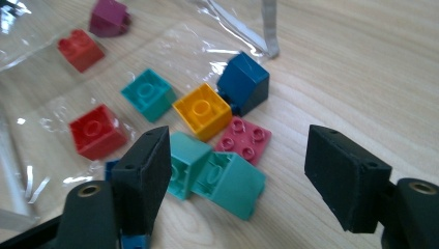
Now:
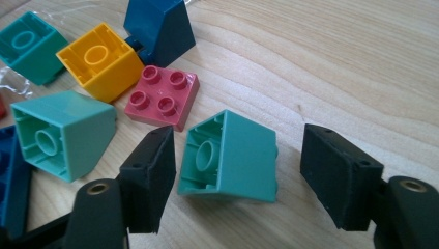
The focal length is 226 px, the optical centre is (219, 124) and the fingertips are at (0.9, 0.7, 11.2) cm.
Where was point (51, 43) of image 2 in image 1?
[166, 94]
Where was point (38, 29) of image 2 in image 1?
[155, 82]
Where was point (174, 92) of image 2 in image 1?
[254, 144]
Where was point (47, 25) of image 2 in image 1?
[162, 80]
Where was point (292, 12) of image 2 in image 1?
[346, 78]
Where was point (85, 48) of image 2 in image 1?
[193, 101]
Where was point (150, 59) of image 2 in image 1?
[236, 110]
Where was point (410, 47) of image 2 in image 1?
out of view
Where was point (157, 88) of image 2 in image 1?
[241, 137]
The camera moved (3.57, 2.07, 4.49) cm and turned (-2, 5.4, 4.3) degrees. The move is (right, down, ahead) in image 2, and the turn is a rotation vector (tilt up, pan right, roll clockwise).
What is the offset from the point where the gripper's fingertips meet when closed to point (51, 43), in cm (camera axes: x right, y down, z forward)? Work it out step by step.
Same point in image 1: (166, 94)
Lens distortion: small
Without the rotation = (166, 94) rotated by (2, -5.4, -4.3) degrees = (140, 90)
Disparity in x = 140 − 51 = 89 px
Pixels from centre = 140 − 219 = -79 px
Depth = (focal length × move right − pixels from centre × move ahead) ÷ disparity = (226 × 3.57 − (-79) × 4.49) ÷ 89 = (806.82 − (-354.71)) ÷ 89 = 1161.53 ÷ 89 = 13.1 cm
Right of the camera = (x − centre x) × depth ÷ focal length = (51 − 219) × 13.1 ÷ 226 = -9.7 cm
Down from the camera = (y − centre y) × depth ÷ focal length = (43 − 124) × 13.1 ÷ 226 = -4.7 cm
Offset = (right, down, depth) − fingertips = (-9.7, -4.7, 13.1) − (0.9, 0.7, 11.2) = (-10.6, -5.4, 1.9) cm
Is that point where the fingertips would close? no
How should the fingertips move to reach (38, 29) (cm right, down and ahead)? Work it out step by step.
Same point in image 1: (155, 82)
Lens distortion: small
Without the rotation = (155, 82) rotated by (2, -5.4, -4.3) degrees = (127, 78)
Disparity in x = 127 − 38 = 89 px
Pixels from centre = 127 − 219 = -92 px
Depth = (focal length × move right − pixels from centre × move ahead) ÷ disparity = (226 × 3.57 − (-92) × 4.49) ÷ 89 = (806.82 − (-413.08)) ÷ 89 = 1219.9 ÷ 89 = 13.7 cm
Right of the camera = (x − centre x) × depth ÷ focal length = (38 − 219) × 13.7 ÷ 226 = -11.0 cm
Down from the camera = (y − centre y) × depth ÷ focal length = (29 − 124) × 13.7 ÷ 226 = -5.8 cm
Offset = (right, down, depth) − fingertips = (-11.0, -5.8, 13.7) − (0.9, 0.7, 11.2) = (-11.9, -6.5, 2.5) cm
Is that point where the fingertips would close? no
